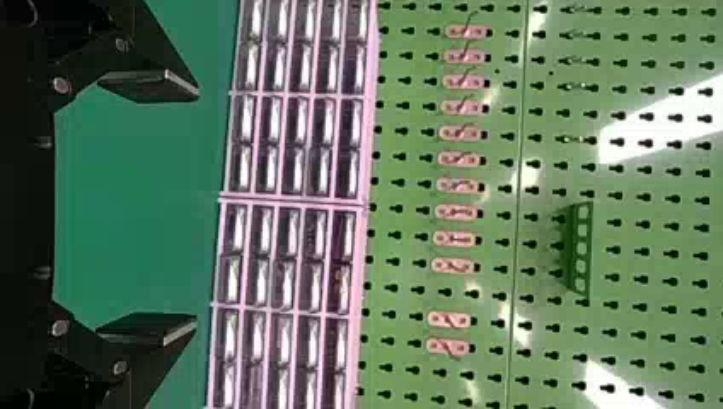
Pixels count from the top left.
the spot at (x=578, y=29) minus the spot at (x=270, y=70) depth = 11.3 centimeters
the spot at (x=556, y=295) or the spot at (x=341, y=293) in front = the spot at (x=341, y=293)
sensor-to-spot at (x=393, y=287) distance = 72.3 centimeters
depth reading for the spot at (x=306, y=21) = 56.9 centimeters
